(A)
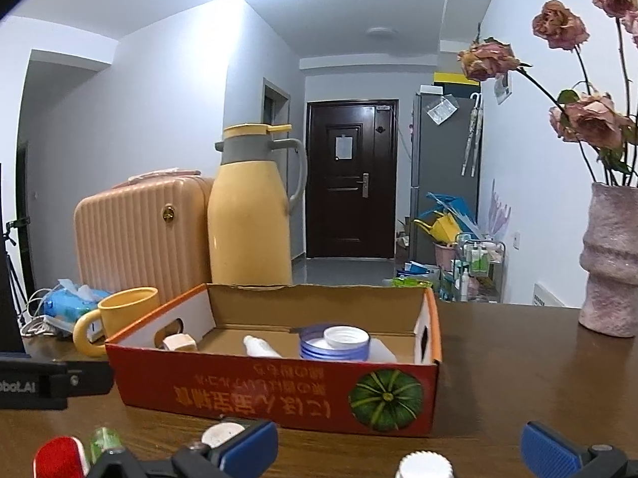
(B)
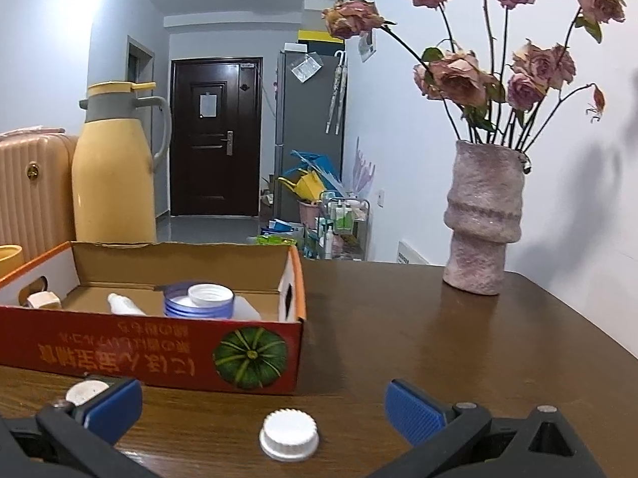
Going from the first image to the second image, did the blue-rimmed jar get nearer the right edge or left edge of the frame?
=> left edge
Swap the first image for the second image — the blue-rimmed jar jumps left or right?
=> left
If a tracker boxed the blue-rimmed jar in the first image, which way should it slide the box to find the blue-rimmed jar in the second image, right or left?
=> left
